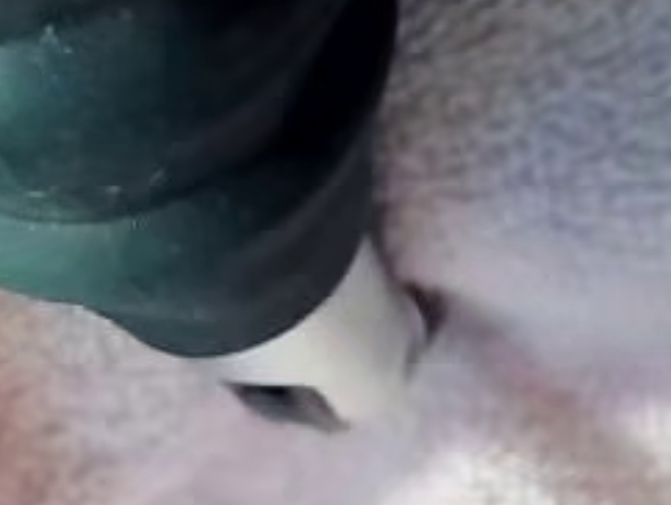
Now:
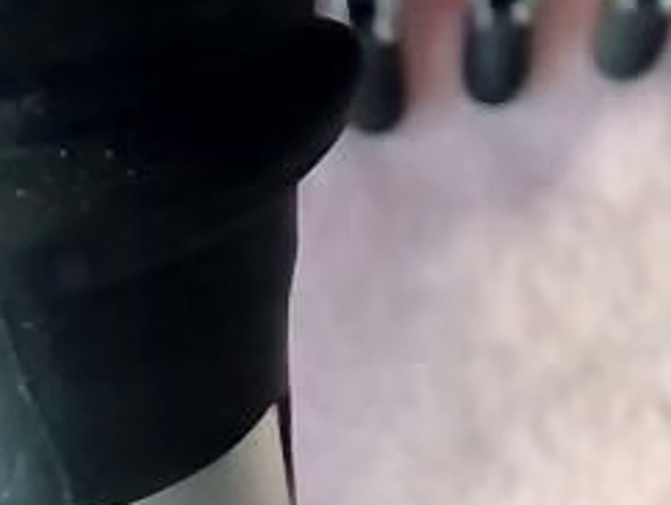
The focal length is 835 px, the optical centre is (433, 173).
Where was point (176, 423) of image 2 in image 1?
on the gripper
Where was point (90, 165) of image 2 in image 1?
on the gripper
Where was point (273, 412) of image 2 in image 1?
on the gripper
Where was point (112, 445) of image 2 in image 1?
on the gripper
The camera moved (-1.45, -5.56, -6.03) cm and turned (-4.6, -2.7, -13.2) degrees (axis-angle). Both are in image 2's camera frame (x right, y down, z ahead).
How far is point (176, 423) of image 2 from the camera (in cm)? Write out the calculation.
Match in image 1: it moves with the camera, so can't triangulate
Estimated depth: about 7.1 cm
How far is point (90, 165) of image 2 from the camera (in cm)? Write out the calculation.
Match in image 1: it moves with the camera, so can't triangulate
Estimated depth: about 5.6 cm
